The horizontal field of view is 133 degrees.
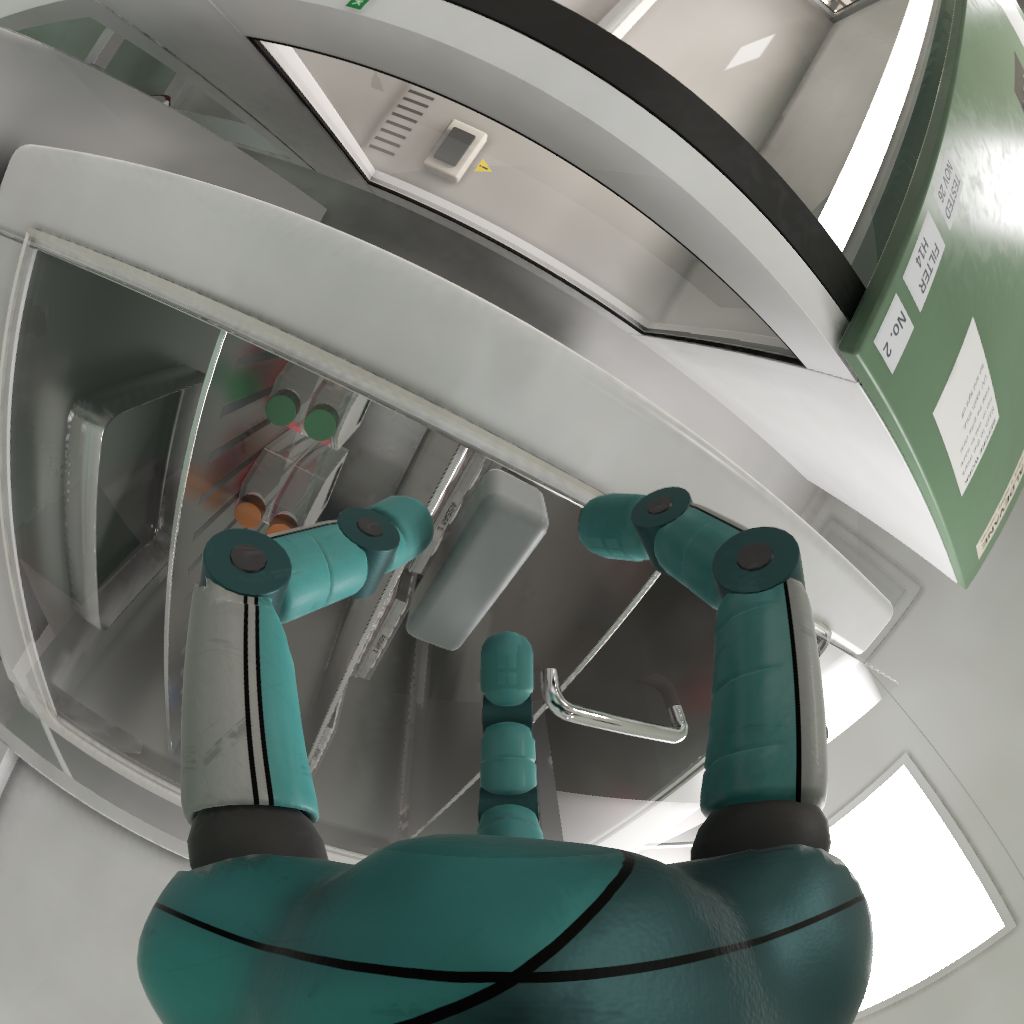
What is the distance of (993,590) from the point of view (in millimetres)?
625

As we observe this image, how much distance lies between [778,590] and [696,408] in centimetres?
123.3

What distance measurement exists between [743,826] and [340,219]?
120.4 centimetres

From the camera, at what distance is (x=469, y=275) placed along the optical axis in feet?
3.154

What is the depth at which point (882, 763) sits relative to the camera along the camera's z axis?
730 mm

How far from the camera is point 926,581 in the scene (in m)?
0.838

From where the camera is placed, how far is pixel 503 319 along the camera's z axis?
0.603 ft

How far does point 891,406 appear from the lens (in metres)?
0.307

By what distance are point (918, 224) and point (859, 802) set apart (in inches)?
50.02

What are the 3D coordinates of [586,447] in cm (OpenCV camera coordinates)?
(3.6, -3.1, 21.0)

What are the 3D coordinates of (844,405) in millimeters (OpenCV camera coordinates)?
(385, -123, 399)

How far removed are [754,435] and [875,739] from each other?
97.7 centimetres

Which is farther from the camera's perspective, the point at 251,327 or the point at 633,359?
the point at 633,359

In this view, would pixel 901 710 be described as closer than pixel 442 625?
No

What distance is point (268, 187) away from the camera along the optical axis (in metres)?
0.511

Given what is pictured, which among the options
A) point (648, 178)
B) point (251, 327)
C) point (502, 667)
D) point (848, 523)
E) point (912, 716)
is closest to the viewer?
point (502, 667)

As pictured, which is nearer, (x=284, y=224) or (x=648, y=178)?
(x=284, y=224)

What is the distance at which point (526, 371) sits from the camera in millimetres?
192

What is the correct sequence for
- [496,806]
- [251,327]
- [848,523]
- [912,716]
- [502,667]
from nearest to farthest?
[496,806]
[502,667]
[251,327]
[912,716]
[848,523]

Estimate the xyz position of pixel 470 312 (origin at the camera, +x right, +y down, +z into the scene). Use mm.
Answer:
(-18, -87, 179)

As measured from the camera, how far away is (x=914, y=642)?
2.649 feet

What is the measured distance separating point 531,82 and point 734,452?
1246 mm

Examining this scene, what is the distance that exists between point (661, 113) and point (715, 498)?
0.265 m
